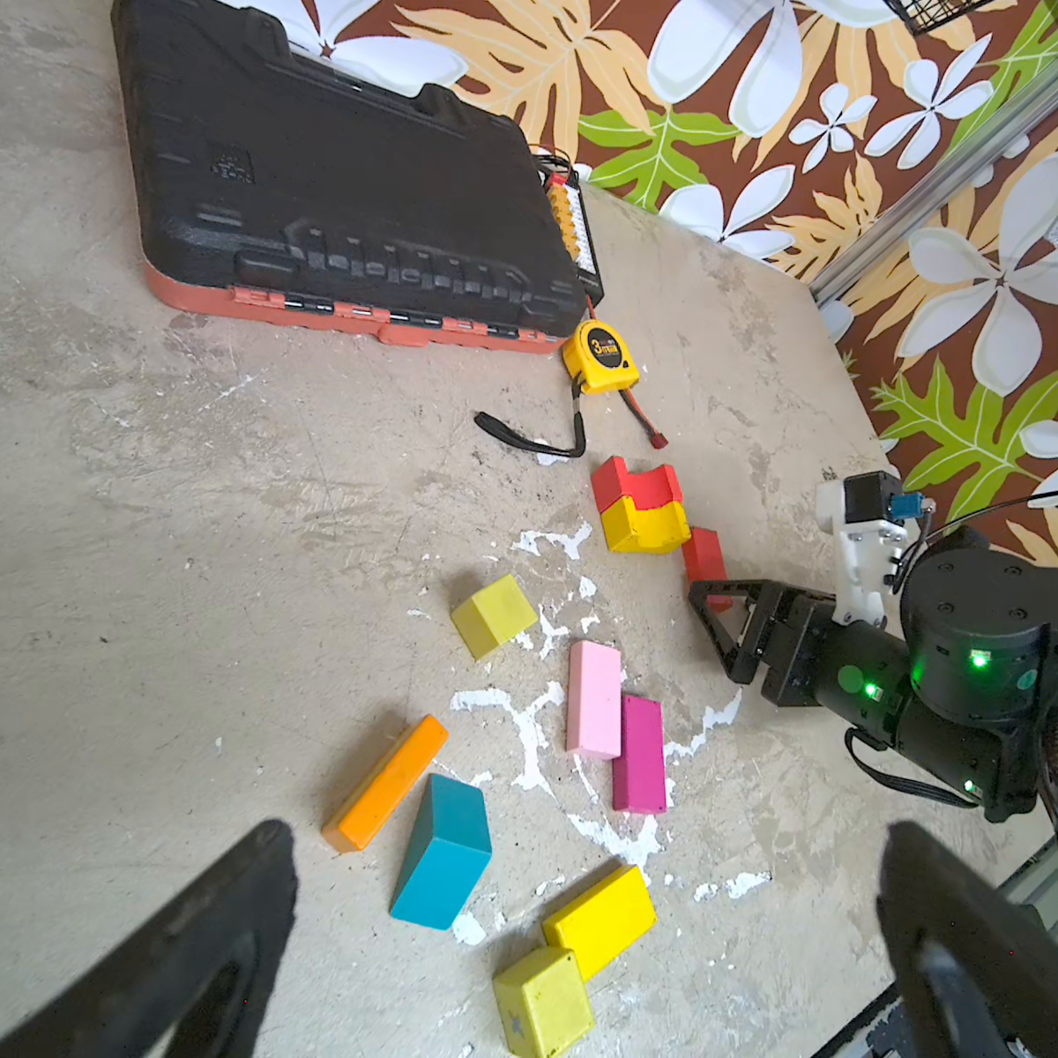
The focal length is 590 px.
<question>A person faces the camera. To push the orange bar located at (394, 777) toward the pink bar located at (641, 780), which way should they slide it, their left or right?
(a) right (b) left</question>
<answer>(b)</answer>
<question>If a robot misplaced the pink bar located at (641, 780) onto the orange bar located at (394, 777)'s location, which direction in the image fixes it, right or left?
(a) left (b) right</question>
<answer>(b)</answer>
